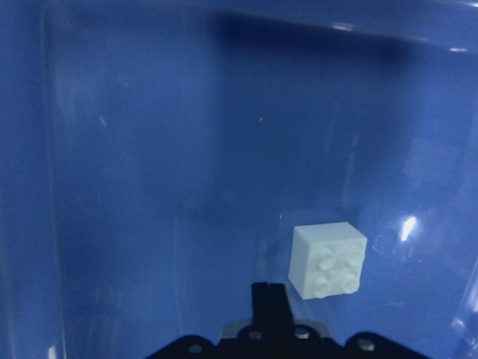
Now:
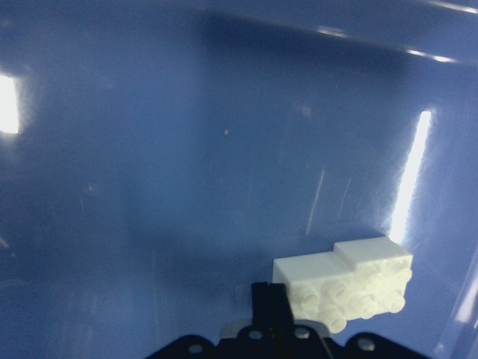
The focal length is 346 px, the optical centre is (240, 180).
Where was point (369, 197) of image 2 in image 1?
[387, 175]
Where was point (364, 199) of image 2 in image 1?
[383, 177]
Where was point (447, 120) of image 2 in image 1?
[457, 102]
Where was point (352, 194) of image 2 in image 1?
[371, 173]
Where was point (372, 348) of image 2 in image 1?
on the gripper
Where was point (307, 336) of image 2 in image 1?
on the gripper
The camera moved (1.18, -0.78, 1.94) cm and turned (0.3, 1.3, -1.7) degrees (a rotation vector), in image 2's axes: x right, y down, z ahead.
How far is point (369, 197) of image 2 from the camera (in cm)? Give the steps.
In image 1: (387, 175)
Lens distortion: small
Corrected for the turn = (387, 175) rotated by (-0.3, -1.3, 1.7) degrees = (378, 181)
Shift in y = 181 - 197 = -16 px
Pixels from centre = 181 - 180 = 1 px
Depth = (focal length * move down - pixels from centre * move ahead) / shift = (346 * (-0.78) - 1 * 1.94) / (-16) = (-269.88 - 1.94) / (-16) = -271.82 / (-16) = 17.0 cm
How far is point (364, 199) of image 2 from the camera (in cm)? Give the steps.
In image 1: (383, 177)
Lens distortion: small
Corrected for the turn = (383, 177) rotated by (-0.3, -1.3, 1.7) degrees = (374, 183)
Shift in y = 183 - 199 = -16 px
Pixels from centre = 183 - 180 = 3 px
Depth = (focal length * move down - pixels from centre * move ahead) / shift = (346 * (-0.78) - 3 * 1.94) / (-16) = (-269.88 - 5.82) / (-16) = -275.7 / (-16) = 17.2 cm
